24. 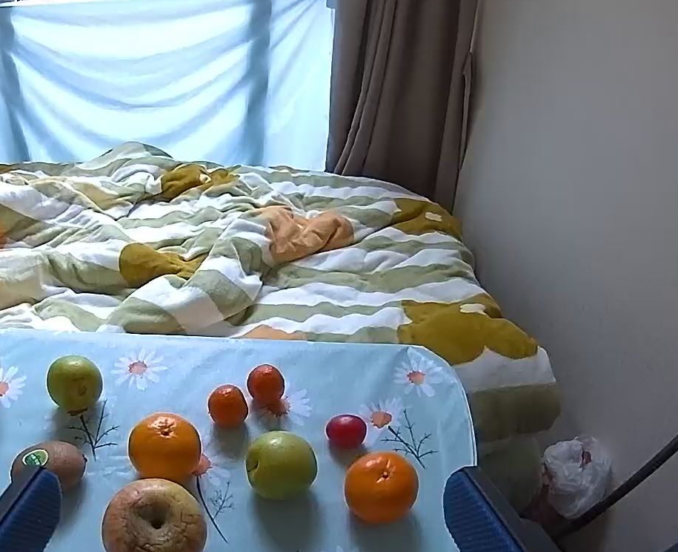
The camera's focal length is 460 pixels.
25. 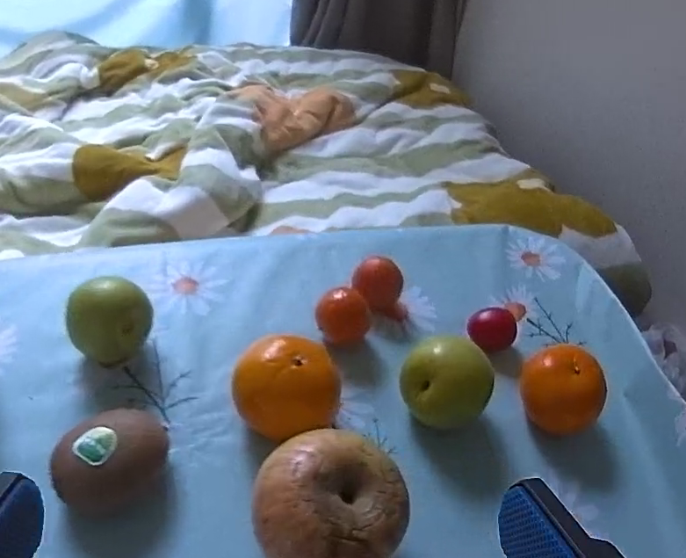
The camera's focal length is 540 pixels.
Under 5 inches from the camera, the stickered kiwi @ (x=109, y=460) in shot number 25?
no

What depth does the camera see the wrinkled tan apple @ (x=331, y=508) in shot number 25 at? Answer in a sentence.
The estimated depth of the wrinkled tan apple @ (x=331, y=508) in shot number 25 from the camera is 8.0 inches.

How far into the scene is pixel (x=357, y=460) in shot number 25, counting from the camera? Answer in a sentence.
Pixel (x=357, y=460) in shot number 25 lies at roughly 8.8 inches from the camera.

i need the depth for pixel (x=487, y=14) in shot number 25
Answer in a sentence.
The range from the camera to pixel (x=487, y=14) in shot number 25 is 47.9 inches.

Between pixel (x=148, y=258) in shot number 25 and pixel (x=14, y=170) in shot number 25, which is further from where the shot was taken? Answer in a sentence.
Looking at pixel (x=14, y=170) in shot number 25 and pixel (x=148, y=258) in shot number 25, the one further back is pixel (x=14, y=170) in shot number 25.

